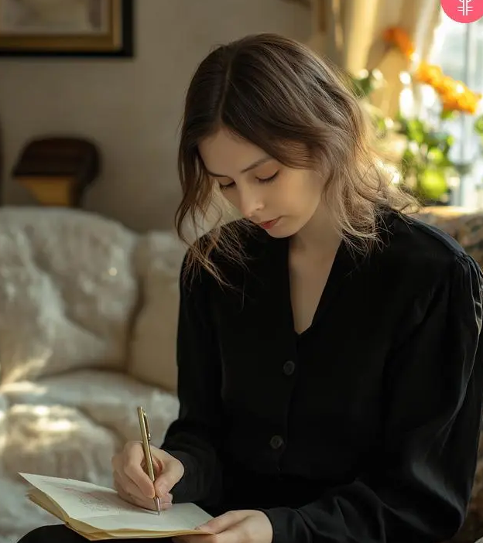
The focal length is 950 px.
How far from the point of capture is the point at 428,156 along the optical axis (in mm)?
2721

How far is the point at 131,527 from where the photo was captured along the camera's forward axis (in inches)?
44.4

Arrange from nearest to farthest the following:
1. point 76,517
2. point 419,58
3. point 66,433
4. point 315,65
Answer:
point 76,517, point 315,65, point 66,433, point 419,58

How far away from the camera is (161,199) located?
330 centimetres

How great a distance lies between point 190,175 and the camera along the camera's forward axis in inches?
55.0

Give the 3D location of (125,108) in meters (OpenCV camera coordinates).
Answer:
(-0.40, -0.56, 3.28)

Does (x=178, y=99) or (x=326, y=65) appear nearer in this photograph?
(x=326, y=65)

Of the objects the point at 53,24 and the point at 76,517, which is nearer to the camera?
the point at 76,517

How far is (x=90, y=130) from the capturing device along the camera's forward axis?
3.31 meters

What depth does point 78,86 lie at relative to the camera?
329 cm

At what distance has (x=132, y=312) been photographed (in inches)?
108

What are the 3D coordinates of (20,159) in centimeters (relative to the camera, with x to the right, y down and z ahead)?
(-74, -37, 318)

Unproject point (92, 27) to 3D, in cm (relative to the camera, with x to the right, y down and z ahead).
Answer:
(-50, -82, 321)

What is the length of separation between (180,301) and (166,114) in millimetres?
1830

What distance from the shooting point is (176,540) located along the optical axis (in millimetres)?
1199

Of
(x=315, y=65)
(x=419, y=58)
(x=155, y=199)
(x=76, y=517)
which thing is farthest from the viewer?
(x=155, y=199)

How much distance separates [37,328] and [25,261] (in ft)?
0.68

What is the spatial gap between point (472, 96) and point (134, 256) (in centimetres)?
106

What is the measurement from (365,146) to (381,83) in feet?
4.67

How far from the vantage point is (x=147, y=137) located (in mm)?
3278

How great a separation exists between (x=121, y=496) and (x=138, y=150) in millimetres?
2150

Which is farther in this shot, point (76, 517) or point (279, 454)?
point (279, 454)

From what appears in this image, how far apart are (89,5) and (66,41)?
14 cm
